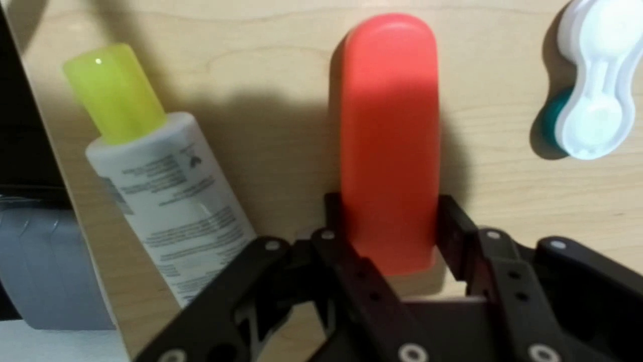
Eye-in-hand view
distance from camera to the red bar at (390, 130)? Looking through the camera, the red bar at (390, 130) is about 141 mm away.
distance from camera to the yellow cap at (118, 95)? Looking through the camera, the yellow cap at (118, 95) is about 122 mm away.
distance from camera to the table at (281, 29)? Looking through the camera, the table at (281, 29) is about 139 mm away.
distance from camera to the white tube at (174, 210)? Looking through the camera, the white tube at (174, 210) is about 139 mm away.
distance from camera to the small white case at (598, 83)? Looking through the camera, the small white case at (598, 83) is about 141 mm away.
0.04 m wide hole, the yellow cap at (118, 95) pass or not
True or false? True
